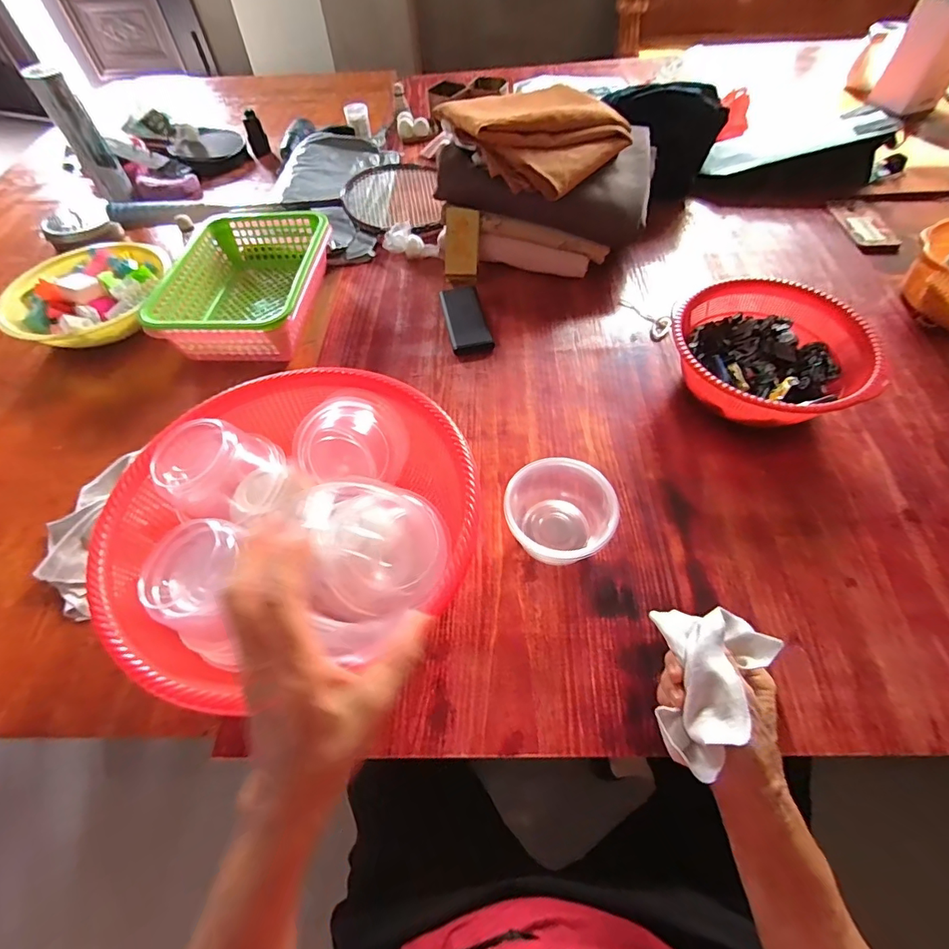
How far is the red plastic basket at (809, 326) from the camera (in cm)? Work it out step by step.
Opposite edges: (677, 352), (882, 352)
Actual span ≈ 26.5 cm
Span in the image = 882 − 677 = 205 px
Focal length ≈ 470 px
Depth = focal length × actual span ÷ span in the image = 470 × 26.5 ÷ 205 = 60.8 cm
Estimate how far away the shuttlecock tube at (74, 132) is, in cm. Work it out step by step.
Opposite edges: (36, 64), (124, 201)
Actual span ≈ 31.9 cm
Span in the image = √((124 − 36)² + (201 − 64)²) = 163 px
Depth = focal length × actual span ÷ span in the image = 470 × 31.9 ÷ 163 = 92.0 cm
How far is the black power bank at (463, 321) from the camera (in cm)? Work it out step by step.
Opposite edges: (457, 286), (475, 354)
Actual span ≈ 11.1 cm
Span in the image = √((475 − 457)² + (354 − 286)²) = 70 px
Depth = focal length × actual span ÷ span in the image = 470 × 11.1 ÷ 70 = 74.5 cm
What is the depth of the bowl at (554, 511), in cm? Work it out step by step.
Opposite edges: (503, 510), (619, 510)
Actual span ≈ 12.7 cm
Span in the image = 619 − 503 = 116 px
Depth = focal length × actual span ÷ span in the image = 470 × 12.7 ÷ 116 = 51.5 cm
